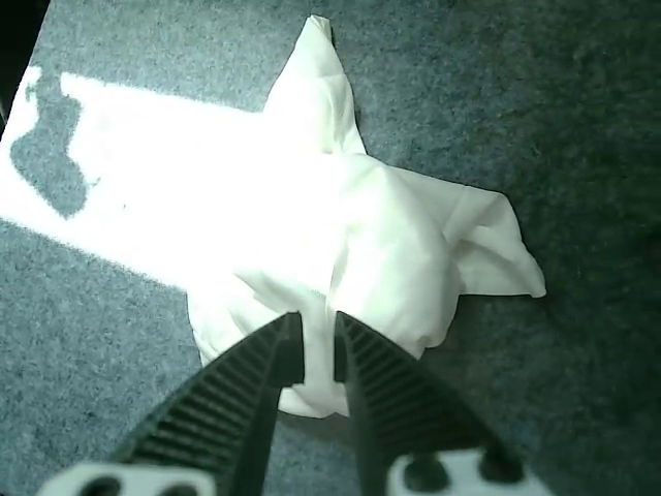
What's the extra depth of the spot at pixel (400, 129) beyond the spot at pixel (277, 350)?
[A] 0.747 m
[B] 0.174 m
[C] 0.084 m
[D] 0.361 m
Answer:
B
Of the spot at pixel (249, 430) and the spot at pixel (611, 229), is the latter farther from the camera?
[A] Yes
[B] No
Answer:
A
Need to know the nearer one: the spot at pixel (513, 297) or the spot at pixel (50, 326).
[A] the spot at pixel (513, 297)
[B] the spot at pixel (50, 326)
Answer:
A
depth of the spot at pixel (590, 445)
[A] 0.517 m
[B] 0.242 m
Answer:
B
